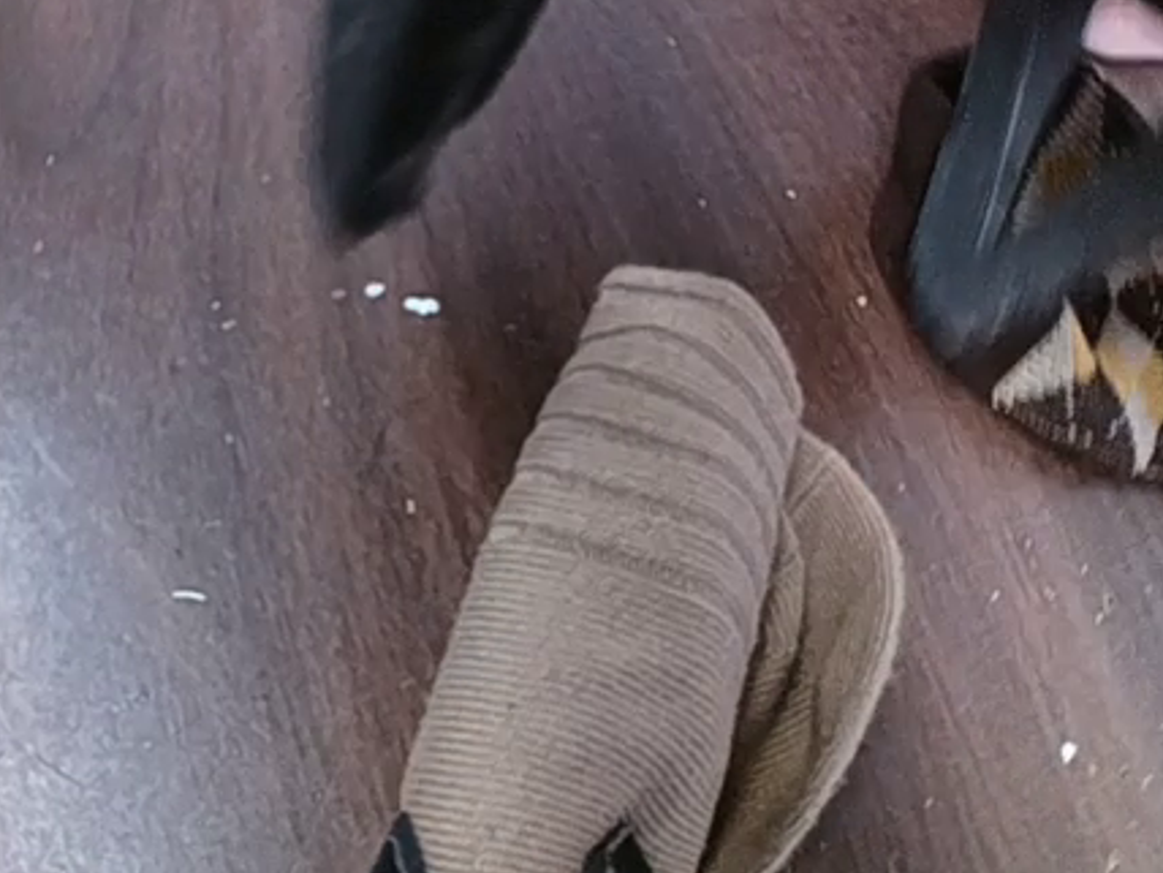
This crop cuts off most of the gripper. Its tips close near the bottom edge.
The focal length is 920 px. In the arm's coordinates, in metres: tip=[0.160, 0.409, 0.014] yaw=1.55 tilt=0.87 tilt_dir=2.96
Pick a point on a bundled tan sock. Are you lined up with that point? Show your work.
Bundled tan sock: pixel (675, 645)
Spot straight below the gripper: (496, 855)
Offset right in the image ~ 0.015 m
Offset up in the image ~ 0.023 m
Image right, in the arm's axes = (cos(yaw), sin(yaw)) = (cos(1.55), sin(1.55)) = (0.021, 1.000)
Image up, in the arm's axes = (-sin(yaw), cos(yaw)) = (-1.000, 0.021)
Move = offset right * image right + offset up * image up = 0.015 * (0.021, 1.000) + 0.023 * (-1.000, 0.021) = (-0.023, 0.015) m
New position = tip + move = (0.160, 0.409) + (-0.023, 0.015) = (0.137, 0.424) m
Length of the move = sqrt((-0.023)**2 + 0.015**2) = 0.027 m
Lined up (within 0.02 m)? 0.027 >= 0.02, so no
